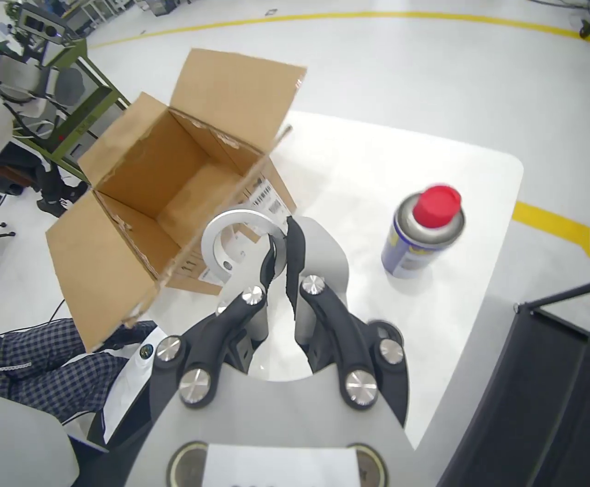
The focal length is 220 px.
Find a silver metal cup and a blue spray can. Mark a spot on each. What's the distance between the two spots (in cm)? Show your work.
Silver metal cup: pixel (213, 234), depth ≈ 12.4 cm
Blue spray can: pixel (424, 236), depth ≈ 20.5 cm
Gap in the image plane ≈ 17.5 cm
Depth gap = 20.5 - 12.4 = 8.1 cm
Total distance = √(gap in the image plane² + depth gap²) = √(17.5² + 8.1²) = 19.3 cm
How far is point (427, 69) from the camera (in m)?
1.37
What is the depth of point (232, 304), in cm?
8.2
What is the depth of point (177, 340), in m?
0.07
